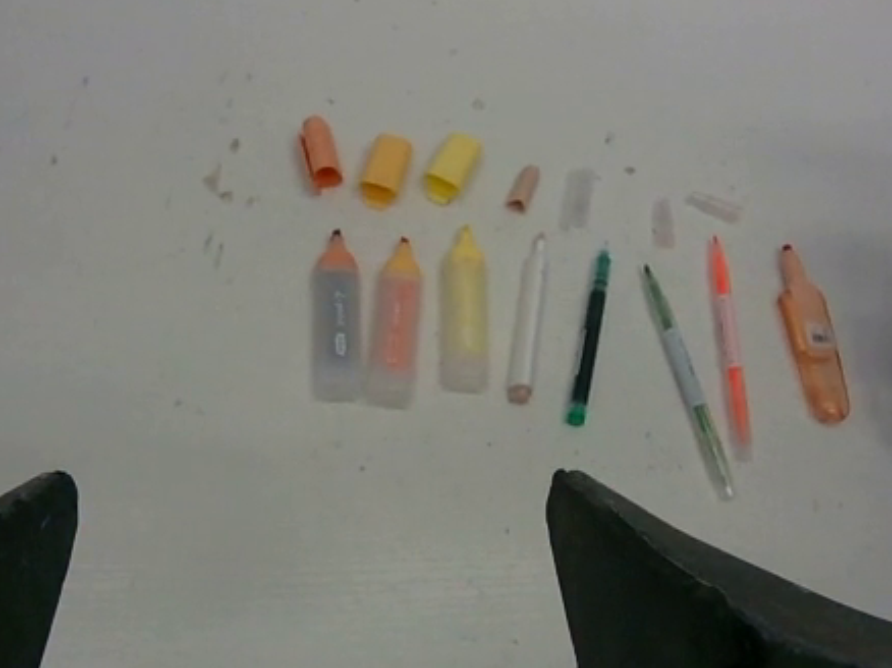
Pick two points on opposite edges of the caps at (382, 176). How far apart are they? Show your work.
Real span ≈ 4.5 cm
Opposite edges: (373, 205), (396, 135)
Apparent span = √((396 - 373)² + (205 - 135)²) = 74 px
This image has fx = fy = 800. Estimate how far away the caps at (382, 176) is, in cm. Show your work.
Depth = focal length · real span / apparent span = 800 · 4.5 / 74 = 48.6 cm
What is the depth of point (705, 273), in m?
0.49
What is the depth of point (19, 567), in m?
0.12
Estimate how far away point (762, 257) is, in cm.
50.3
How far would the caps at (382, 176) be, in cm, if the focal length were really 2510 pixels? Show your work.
Depth = focal length · real span / apparent span = 2510 · 4.5 / 74 = 152.6 cm
